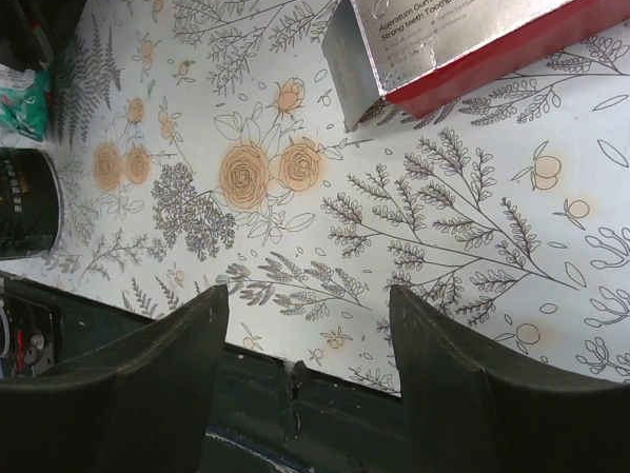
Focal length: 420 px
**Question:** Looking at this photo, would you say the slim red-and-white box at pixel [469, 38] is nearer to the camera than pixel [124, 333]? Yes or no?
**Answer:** Yes

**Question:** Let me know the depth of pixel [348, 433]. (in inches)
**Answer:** 8.9 inches

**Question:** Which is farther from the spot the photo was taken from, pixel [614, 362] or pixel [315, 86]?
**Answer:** Pixel [315, 86]

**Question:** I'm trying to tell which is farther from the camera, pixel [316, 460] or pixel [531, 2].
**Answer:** Pixel [316, 460]

